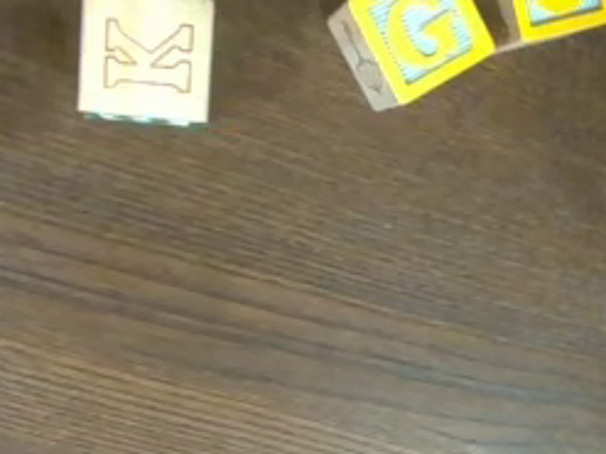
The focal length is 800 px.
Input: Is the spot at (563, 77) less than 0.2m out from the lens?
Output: no
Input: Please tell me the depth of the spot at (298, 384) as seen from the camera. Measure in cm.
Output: 24.0
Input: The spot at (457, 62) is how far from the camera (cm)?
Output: 20.9
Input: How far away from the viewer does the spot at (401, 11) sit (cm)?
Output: 20.6
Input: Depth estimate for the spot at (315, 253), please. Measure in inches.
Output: 9.4
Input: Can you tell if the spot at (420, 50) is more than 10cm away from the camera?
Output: yes
